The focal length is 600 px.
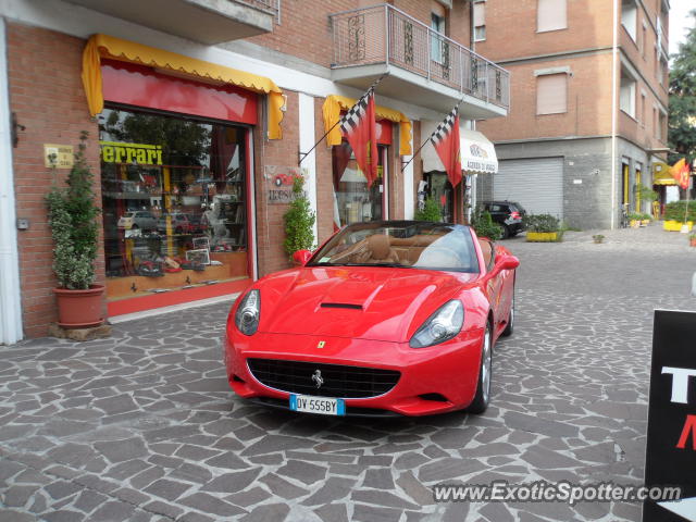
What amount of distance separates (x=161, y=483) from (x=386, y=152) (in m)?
12.1

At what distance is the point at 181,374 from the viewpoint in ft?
18.0

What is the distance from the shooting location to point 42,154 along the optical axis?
6.95 metres

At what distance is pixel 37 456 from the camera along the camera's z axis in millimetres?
3719

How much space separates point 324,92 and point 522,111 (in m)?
18.8

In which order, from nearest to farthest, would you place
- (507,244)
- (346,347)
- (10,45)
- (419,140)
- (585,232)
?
1. (346,347)
2. (10,45)
3. (419,140)
4. (507,244)
5. (585,232)

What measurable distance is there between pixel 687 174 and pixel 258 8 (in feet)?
78.8

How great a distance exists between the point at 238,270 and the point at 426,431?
6.90 m

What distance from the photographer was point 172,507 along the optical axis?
307cm

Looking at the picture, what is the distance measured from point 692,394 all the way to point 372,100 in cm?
967

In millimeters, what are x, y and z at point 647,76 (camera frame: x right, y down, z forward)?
(17206, -10586, 34688)

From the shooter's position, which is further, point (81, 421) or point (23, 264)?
point (23, 264)

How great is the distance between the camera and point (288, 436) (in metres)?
3.98

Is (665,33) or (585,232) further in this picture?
(665,33)

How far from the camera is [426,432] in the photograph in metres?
4.07

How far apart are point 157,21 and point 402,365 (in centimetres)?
652

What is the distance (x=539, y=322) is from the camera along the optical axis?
7859mm

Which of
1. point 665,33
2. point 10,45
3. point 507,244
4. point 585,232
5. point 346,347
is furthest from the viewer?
point 665,33

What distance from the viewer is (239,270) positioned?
1049cm

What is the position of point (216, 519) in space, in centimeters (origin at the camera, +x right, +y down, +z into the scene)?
(-64, 127, 296)

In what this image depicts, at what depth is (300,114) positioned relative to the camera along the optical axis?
1117cm

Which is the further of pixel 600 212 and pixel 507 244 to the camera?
pixel 600 212

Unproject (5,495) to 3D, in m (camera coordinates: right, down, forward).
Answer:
(-1.82, 1.25, 3.21)
